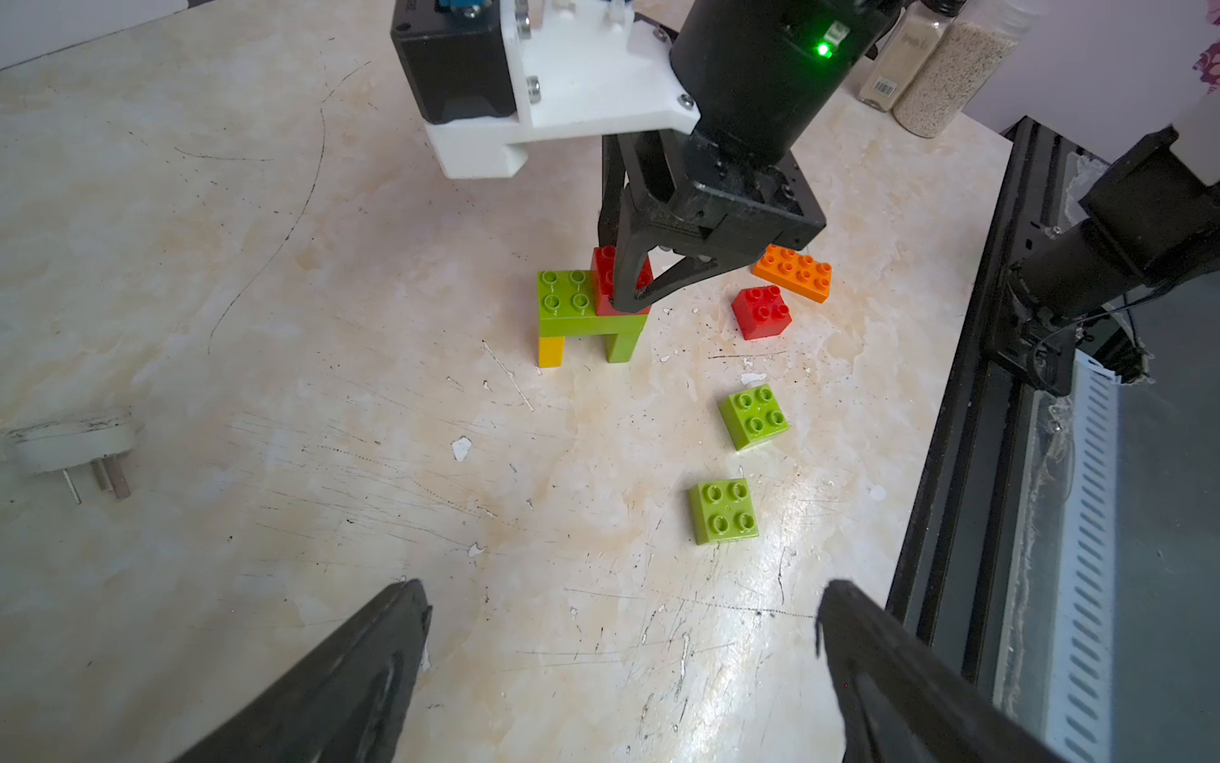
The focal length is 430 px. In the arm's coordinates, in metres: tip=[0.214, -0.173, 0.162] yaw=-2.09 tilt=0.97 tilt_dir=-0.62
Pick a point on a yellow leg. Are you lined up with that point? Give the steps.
Yellow leg: pixel (553, 343)
Going straight down, the gripper lands at: (573, 609)
Offset right in the picture: about -0.020 m
Offset up in the picture: about 0.137 m
Picture right, in the arm's axes = (cos(yaw), sin(yaw)) = (cos(-2.09), sin(-2.09)) = (-0.496, -0.868)
Picture up, in the arm's axes = (-sin(yaw), cos(yaw)) = (0.868, -0.496)
Move = offset right * picture right + offset up * picture up = -0.020 * (-0.496, -0.868) + 0.137 * (0.868, -0.496) = (0.129, -0.051) m
New position = tip + move = (0.214, -0.173) + (0.129, -0.051) = (0.343, -0.224) m
Length of the move = sqrt(0.129^2 + (-0.051)^2) = 0.139 m
Lined up (within 0.02 m)? 0.139 >= 0.02, so no
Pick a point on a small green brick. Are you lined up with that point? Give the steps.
Small green brick: pixel (722, 507)
Going straight down, the gripper lands at: (573, 609)
Offset right in the picture: about 0.084 m
Offset up in the picture: about 0.049 m
Picture right, in the arm's axes = (cos(yaw), sin(yaw)) = (cos(-2.09), sin(-2.09)) = (-0.496, -0.868)
Picture up, in the arm's axes = (-sin(yaw), cos(yaw)) = (0.868, -0.496)
Move = offset right * picture right + offset up * picture up = 0.084 * (-0.496, -0.868) + 0.049 * (0.868, -0.496) = (0.001, -0.097) m
New position = tip + move = (0.214, -0.173) + (0.001, -0.097) = (0.215, -0.270) m
Length of the move = sqrt(0.001^2 + (-0.097)^2) = 0.097 m
Lined up (within 0.02 m)? 0.097 >= 0.02, so no
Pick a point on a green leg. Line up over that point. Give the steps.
Green leg: pixel (620, 343)
Going straight down, the gripper lands at: (573, 609)
Offset right in the picture: about 0.024 m
Offset up in the picture: about 0.142 m
Picture right, in the arm's axes = (cos(yaw), sin(yaw)) = (cos(-2.09), sin(-2.09)) = (-0.496, -0.868)
Picture up, in the arm's axes = (-sin(yaw), cos(yaw)) = (0.868, -0.496)
Move = offset right * picture right + offset up * picture up = 0.024 * (-0.496, -0.868) + 0.142 * (0.868, -0.496) = (0.111, -0.091) m
New position = tip + move = (0.214, -0.173) + (0.111, -0.091) = (0.325, -0.264) m
Length of the move = sqrt(0.111^2 + (-0.091)^2) = 0.144 m
Lined up already (within 0.02 m)? 0.144 >= 0.02, so no
